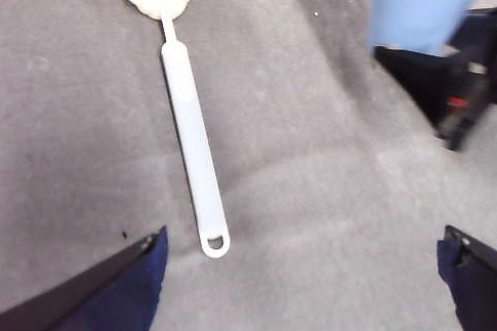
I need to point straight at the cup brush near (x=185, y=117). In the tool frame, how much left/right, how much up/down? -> left: 8.7 centimeters, down: 2.5 centimeters
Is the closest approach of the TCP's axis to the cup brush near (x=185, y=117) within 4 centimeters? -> no
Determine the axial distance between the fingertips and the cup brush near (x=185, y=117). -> roughly 21.0 centimeters
